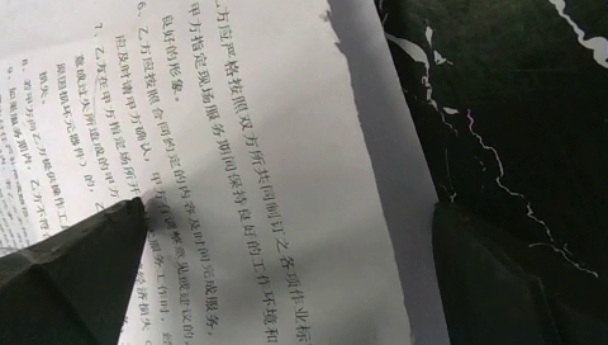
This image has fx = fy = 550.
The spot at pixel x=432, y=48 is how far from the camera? 13.6 cm
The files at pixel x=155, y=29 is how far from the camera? 14.5 cm
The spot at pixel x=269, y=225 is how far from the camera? 14.2 cm
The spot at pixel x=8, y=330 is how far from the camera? 8.3 cm
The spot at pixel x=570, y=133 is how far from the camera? 13.0 cm
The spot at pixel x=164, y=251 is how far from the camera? 15.8 cm
